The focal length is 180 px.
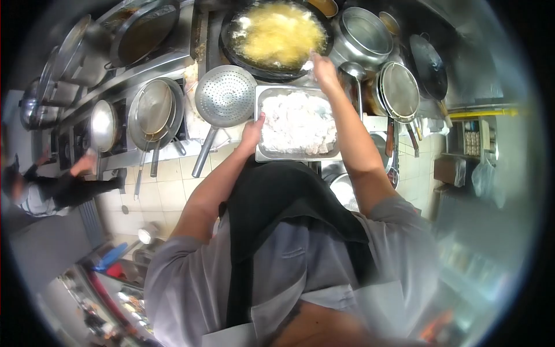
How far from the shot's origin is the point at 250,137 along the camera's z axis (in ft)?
1.80

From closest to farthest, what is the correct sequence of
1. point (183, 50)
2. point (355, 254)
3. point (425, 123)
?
point (355, 254) < point (183, 50) < point (425, 123)

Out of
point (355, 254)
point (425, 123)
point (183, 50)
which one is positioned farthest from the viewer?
point (425, 123)

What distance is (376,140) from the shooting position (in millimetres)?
1031

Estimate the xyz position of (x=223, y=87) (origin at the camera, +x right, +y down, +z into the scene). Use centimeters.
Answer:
(-19.5, -33.1, 68.0)

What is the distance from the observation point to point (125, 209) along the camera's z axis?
4.454ft

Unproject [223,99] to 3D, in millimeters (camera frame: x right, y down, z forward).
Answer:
(-195, -280, 696)

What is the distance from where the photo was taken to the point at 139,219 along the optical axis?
136.6 cm

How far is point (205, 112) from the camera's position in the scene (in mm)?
671

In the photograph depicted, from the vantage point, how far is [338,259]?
19.1 centimetres

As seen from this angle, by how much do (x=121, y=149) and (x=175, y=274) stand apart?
853 millimetres

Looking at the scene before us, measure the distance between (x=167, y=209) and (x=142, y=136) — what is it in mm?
1044

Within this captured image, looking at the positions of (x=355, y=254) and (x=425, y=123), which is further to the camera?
(x=425, y=123)

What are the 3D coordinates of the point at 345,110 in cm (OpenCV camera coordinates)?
(18.6, -13.8, 39.8)

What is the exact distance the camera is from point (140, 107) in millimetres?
622

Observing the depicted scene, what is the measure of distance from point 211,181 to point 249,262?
0.956ft

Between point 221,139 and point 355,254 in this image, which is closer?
point 355,254

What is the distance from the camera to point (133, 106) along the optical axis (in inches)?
23.89

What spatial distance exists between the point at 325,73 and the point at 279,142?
320mm

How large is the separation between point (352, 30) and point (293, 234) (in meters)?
1.08

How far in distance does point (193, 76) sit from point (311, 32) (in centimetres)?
55.0

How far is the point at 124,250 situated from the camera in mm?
1034
